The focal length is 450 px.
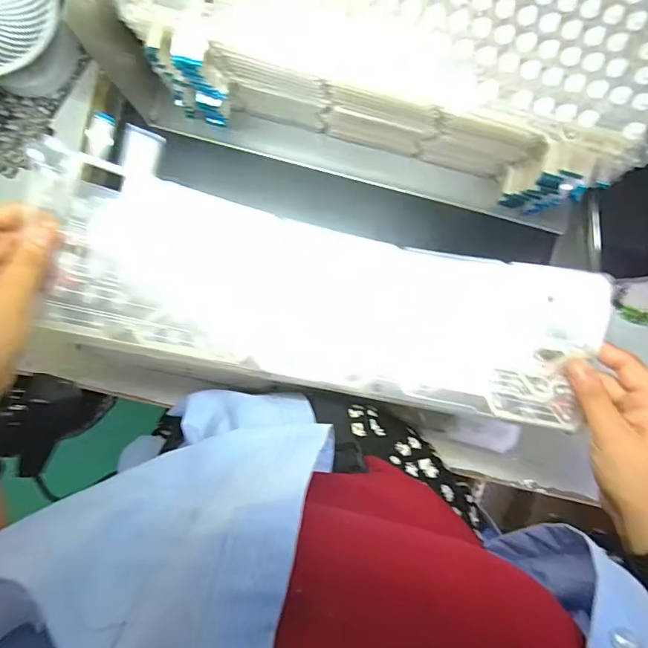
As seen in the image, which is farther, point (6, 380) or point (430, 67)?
point (430, 67)

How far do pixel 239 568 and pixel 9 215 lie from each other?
270 mm

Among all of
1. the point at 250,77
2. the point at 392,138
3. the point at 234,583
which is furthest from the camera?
the point at 392,138

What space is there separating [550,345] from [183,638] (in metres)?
0.309

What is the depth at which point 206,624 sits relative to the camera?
162mm

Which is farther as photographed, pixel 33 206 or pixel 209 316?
pixel 209 316

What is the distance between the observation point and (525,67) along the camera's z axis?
1.176 ft

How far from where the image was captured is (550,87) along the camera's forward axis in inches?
14.09

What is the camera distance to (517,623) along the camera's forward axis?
0.635 ft

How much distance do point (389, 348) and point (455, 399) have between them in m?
0.065

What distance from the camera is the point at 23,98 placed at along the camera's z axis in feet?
1.525

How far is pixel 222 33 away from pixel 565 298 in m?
0.338

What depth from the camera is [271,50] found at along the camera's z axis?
1.211ft

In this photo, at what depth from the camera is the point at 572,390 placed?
1.118 ft

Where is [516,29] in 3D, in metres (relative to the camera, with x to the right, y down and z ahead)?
(0.154, -0.235, 0.357)

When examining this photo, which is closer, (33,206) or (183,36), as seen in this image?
(33,206)

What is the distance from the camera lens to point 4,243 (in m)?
0.292

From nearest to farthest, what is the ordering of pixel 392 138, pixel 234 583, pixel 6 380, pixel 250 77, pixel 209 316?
pixel 234 583
pixel 6 380
pixel 209 316
pixel 250 77
pixel 392 138

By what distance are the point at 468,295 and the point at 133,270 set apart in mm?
264

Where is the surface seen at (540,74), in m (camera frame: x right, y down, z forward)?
(0.174, -0.200, 0.359)

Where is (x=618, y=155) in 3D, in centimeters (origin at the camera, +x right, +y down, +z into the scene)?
(24.2, -13.8, 36.8)

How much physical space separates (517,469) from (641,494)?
0.241 metres

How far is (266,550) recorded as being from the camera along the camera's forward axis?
17.9 cm
